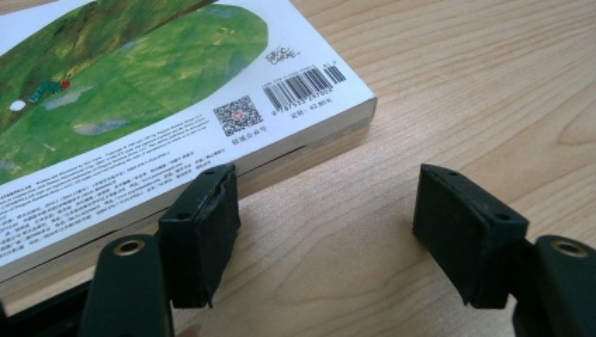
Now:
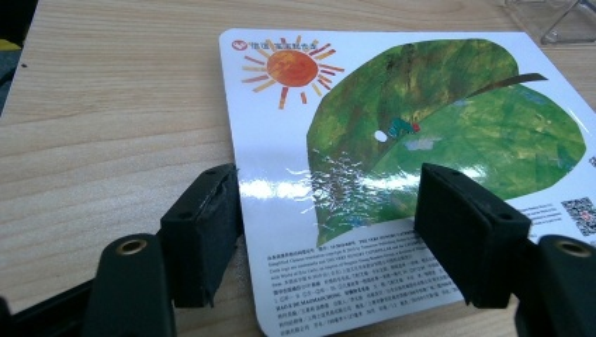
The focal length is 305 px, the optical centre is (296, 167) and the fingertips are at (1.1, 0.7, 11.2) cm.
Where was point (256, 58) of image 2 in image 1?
out of view
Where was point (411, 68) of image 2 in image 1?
[84, 26]
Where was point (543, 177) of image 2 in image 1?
[201, 90]
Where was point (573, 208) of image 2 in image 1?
[226, 111]
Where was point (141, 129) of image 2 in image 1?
out of view
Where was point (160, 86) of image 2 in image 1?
out of view
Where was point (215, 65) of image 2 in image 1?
out of view
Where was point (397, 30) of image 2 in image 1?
out of view
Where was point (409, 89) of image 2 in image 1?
[73, 47]
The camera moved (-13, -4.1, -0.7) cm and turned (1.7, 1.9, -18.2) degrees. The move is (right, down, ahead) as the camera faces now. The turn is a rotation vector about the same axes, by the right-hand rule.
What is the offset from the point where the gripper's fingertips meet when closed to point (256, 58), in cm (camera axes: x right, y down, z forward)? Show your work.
In image 1: out of view, so can't triangulate
Depth ~ 12.9 cm
Right of the camera = (x - centre x) * depth / focal length = (256 - 296) * 12.9 / 305 = -1.7 cm
Down from the camera = (y - centre y) * depth / focal length = (58 - 167) * 12.9 / 305 = -4.6 cm
From the fingertips = (right, down, depth) - fingertips = (-1.7, -4.6, 12.9) - (1.1, 0.7, 11.2) = (-2.8, -5.3, 1.7) cm
Between the fingers? no
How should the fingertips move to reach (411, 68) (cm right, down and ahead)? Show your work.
In image 1: (84, 26)
Lens distortion: small
Corrected for the turn = (84, 26) rotated by (-1.7, -1.9, 18.2) degrees = (127, -27)
Disparity in x = 127 - 411 = -284 px
Pixels from centre = 127 - 296 = -169 px
Depth = (focal length * move right - pixels from centre * move ahead) / disparity = (305 * (-13) - (-169) * (-0.7)) / (-284) = (-3965 - 118.3) / (-284) = -4083.3 / (-284) = 14.4 cm
Right of the camera = (x - centre x) * depth / focal length = (411 - 296) * 14.4 / 305 = 5.4 cm
Down from the camera = (y - centre y) * depth / focal length = (68 - 167) * 14.4 / 305 = -4.7 cm
From the fingertips = (right, down, depth) - fingertips = (5.4, -4.7, 14.4) - (1.1, 0.7, 11.2) = (4.3, -5.4, 3.2) cm
Between the fingers? no
